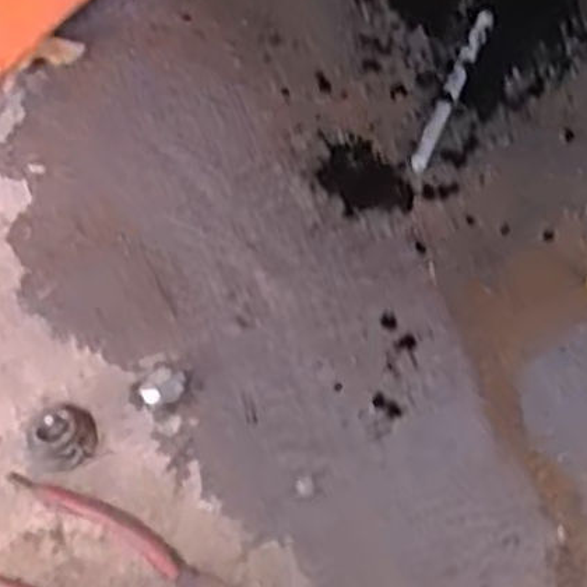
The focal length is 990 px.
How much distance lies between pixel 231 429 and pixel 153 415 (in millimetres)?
49

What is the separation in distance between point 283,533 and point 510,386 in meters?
0.165

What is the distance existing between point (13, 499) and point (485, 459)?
283 millimetres

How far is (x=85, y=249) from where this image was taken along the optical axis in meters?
0.675

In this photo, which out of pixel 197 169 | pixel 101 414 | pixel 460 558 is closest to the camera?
pixel 460 558

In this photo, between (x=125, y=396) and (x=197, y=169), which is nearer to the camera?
(x=125, y=396)

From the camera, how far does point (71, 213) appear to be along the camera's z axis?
69.2 centimetres

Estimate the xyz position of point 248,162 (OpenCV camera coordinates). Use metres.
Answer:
(-0.031, -0.091, 0.694)

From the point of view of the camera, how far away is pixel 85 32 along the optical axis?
30.14 inches

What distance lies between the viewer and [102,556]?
1.940 ft

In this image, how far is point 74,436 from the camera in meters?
0.613

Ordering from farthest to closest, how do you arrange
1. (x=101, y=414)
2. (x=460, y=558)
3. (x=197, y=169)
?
(x=197, y=169) → (x=101, y=414) → (x=460, y=558)

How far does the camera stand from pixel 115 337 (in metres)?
0.649

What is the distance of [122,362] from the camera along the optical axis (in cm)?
64.2

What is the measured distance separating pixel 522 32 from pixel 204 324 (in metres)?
0.320

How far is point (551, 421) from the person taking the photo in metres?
0.599

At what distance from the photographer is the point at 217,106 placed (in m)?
0.717

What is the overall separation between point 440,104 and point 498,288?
0.148 meters

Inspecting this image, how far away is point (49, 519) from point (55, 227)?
0.199 m

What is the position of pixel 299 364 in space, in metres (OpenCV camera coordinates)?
(0.004, 0.045, 0.631)

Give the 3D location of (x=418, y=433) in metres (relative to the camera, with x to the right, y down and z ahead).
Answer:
(0.077, 0.086, 0.604)

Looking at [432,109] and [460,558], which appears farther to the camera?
[432,109]

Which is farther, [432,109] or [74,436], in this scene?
[432,109]
